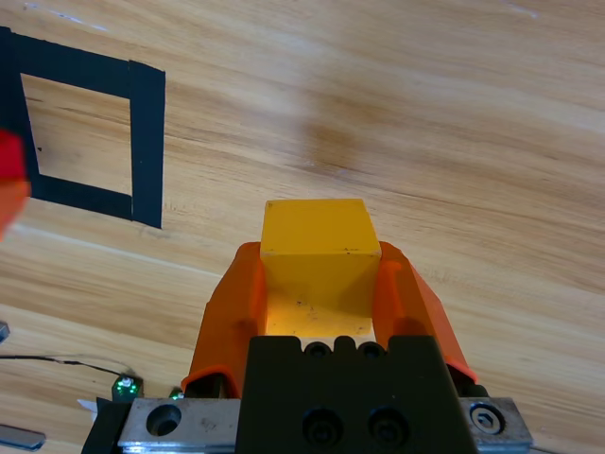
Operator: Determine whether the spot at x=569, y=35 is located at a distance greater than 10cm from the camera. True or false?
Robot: True.
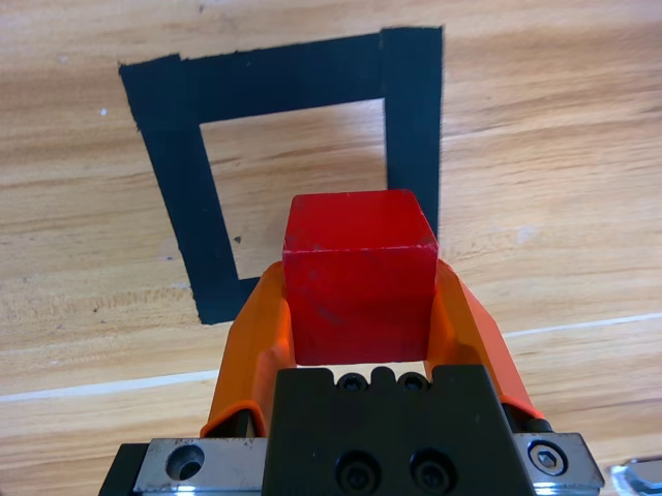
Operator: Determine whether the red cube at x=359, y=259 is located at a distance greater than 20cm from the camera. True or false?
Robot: False.
